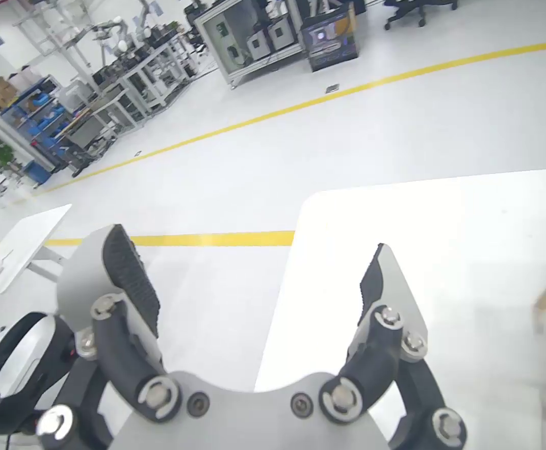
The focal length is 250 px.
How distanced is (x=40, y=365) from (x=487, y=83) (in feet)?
9.917

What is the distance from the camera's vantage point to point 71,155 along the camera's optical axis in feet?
12.343

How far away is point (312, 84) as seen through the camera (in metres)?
2.279

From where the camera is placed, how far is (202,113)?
9.977ft

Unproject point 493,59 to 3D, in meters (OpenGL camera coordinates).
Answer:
(1.421, 1.064, -1.552)

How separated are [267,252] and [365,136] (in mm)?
960

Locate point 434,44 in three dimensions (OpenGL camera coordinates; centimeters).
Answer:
(125.8, 140.9, -191.8)

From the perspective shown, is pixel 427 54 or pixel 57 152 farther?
pixel 57 152

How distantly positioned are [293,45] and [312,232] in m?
2.888

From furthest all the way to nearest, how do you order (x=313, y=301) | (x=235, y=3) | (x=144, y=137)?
(x=144, y=137)
(x=235, y=3)
(x=313, y=301)

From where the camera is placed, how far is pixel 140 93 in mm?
3899

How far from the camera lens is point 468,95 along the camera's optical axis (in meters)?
1.442

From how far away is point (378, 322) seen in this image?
8.1cm

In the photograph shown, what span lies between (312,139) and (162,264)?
1364 mm

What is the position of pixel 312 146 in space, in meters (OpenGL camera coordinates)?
(0.271, 0.548, -1.732)

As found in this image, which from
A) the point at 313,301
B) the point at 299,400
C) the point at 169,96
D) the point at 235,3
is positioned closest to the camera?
the point at 299,400

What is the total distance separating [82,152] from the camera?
12.565 feet

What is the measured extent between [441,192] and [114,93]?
16.393ft

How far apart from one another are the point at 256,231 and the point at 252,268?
253 millimetres

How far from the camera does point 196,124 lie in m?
2.901

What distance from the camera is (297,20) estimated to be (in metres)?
2.455

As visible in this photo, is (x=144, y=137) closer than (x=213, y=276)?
No
